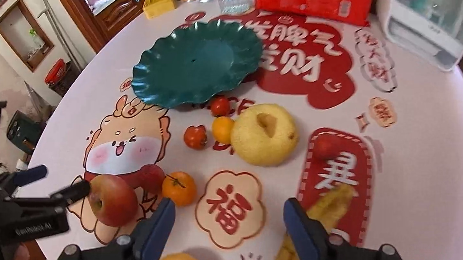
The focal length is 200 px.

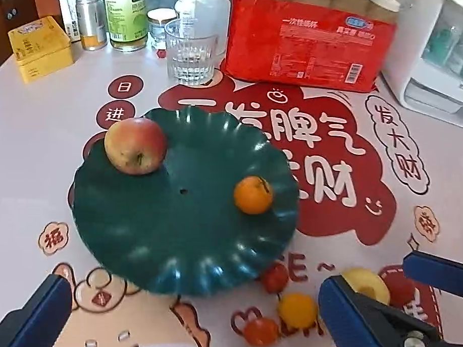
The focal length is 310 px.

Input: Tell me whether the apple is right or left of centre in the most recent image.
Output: left
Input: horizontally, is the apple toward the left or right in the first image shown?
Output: left
